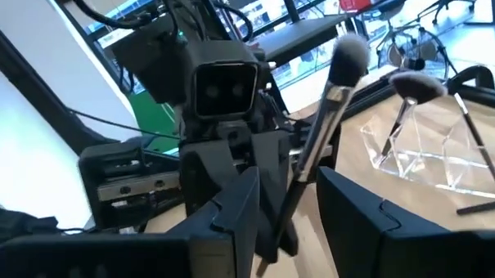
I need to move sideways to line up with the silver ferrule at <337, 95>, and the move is one centimetre to the right.
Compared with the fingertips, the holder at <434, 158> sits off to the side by twenty-five centimetres to the right.
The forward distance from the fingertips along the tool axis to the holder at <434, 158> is twenty-seven centimetres.
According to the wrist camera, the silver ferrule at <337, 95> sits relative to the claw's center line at four centimetres up.
